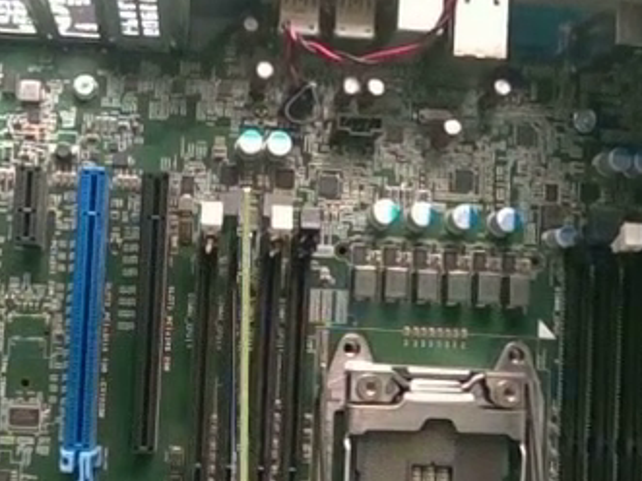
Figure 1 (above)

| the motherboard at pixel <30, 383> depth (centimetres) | 24 |
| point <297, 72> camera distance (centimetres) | 27 |
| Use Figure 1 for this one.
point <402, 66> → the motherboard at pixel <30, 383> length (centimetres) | 17 |
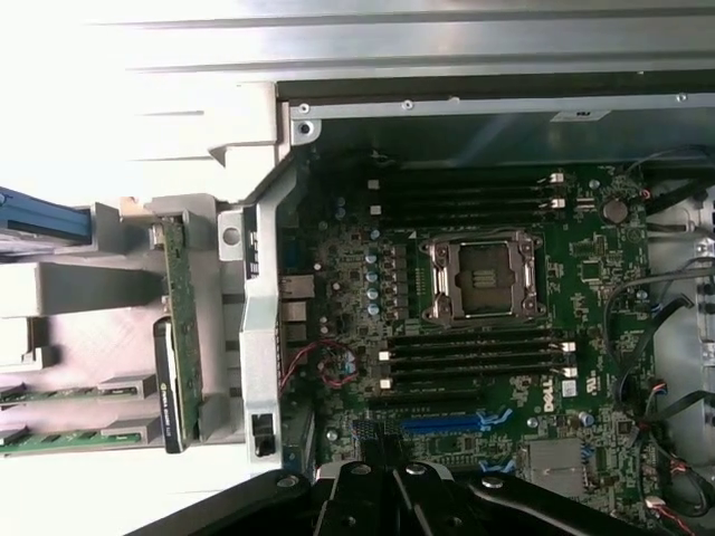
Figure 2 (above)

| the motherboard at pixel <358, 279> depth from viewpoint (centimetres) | 36 |
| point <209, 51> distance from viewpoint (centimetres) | 38 |
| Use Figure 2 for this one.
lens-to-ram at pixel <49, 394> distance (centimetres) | 35 |
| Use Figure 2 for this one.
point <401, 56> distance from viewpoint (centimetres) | 38 |
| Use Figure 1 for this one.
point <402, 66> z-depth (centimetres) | 27 |
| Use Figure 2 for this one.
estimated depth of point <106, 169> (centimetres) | 38 |
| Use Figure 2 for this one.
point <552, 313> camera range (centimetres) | 36 |
